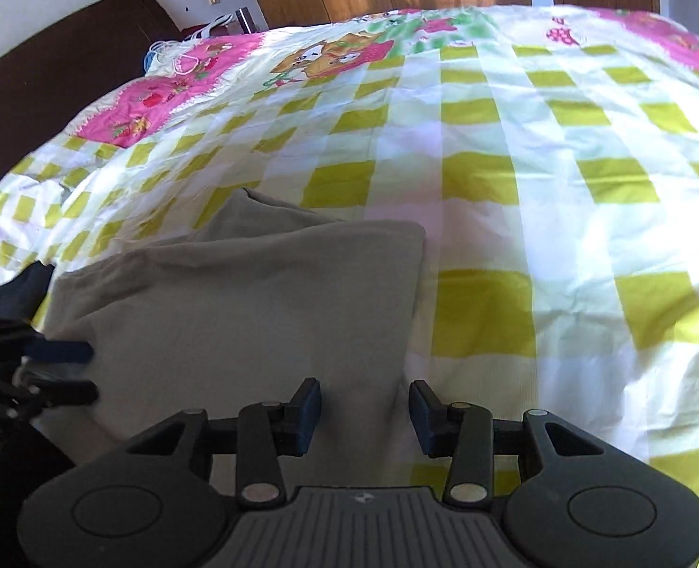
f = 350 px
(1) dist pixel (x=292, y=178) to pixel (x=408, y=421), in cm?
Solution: Somewhere around 23.5 cm.
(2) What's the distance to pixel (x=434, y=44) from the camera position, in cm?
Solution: Looks like 48.6 cm.
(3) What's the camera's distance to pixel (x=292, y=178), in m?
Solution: 0.300 m or so.
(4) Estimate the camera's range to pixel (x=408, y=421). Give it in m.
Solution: I'd say 0.132 m.
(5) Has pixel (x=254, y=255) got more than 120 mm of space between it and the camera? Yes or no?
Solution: yes
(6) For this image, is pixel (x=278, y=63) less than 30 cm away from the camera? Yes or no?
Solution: no
